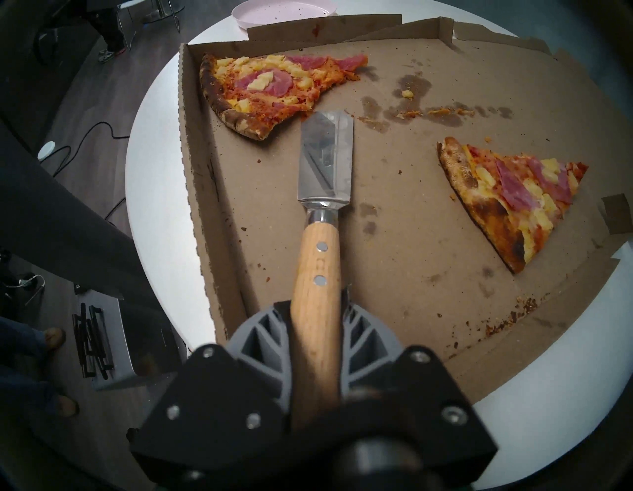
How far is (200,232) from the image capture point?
0.142 m

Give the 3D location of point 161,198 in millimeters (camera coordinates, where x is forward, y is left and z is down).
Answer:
(210, 139, -39)

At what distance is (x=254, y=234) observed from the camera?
19.1 centimetres

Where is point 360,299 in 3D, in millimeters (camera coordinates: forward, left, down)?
(169, -34, 42)

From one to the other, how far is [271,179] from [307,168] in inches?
1.49

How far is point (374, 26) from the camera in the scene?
32.0cm

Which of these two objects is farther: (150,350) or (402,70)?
(150,350)

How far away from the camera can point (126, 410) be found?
2.263ft

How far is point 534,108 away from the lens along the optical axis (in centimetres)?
27.8

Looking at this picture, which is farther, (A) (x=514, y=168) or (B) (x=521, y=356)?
(A) (x=514, y=168)

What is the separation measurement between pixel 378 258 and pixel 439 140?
0.504ft

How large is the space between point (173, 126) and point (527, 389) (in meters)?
0.417

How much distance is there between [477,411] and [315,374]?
0.147 m

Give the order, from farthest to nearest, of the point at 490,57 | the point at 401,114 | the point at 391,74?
the point at 490,57 > the point at 391,74 > the point at 401,114

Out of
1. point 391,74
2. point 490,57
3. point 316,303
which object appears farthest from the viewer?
point 490,57

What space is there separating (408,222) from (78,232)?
0.418 meters

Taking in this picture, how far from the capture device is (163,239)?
7.56 inches

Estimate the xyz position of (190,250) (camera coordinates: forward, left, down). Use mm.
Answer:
(188, 98, 8)

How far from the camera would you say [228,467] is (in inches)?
1.51

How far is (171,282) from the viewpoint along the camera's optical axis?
17.6 cm

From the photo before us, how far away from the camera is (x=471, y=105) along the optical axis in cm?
26.8

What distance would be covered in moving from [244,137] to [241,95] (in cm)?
6.2
